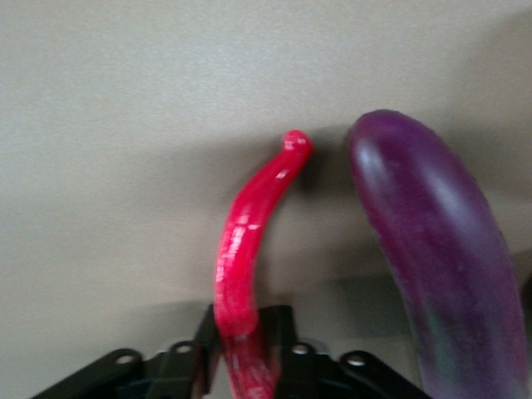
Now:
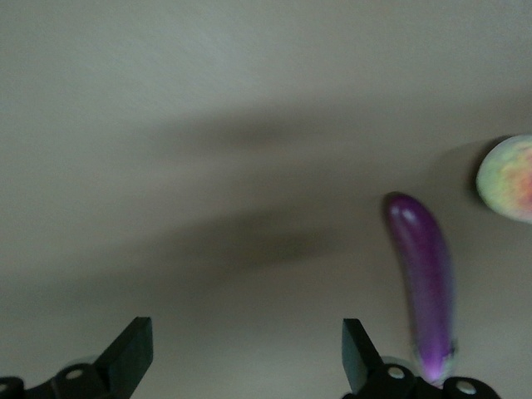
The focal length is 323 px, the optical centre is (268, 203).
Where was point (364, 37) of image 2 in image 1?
out of view
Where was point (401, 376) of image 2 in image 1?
on the gripper
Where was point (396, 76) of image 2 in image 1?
out of view
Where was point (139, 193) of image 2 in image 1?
out of view
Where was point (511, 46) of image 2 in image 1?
out of view
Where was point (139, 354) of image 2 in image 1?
on the gripper
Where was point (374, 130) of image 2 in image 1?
out of view
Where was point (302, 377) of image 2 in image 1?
out of view
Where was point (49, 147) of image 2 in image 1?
out of view
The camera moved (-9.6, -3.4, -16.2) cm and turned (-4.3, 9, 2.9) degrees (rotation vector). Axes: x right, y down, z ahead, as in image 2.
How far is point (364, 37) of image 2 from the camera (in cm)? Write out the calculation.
Same point in image 1: out of view, so can't triangulate
Depth by eye: about 25.0 cm
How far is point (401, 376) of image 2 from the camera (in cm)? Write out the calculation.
Same point in image 1: it moves with the camera, so can't triangulate
Depth by eye: about 10.1 cm
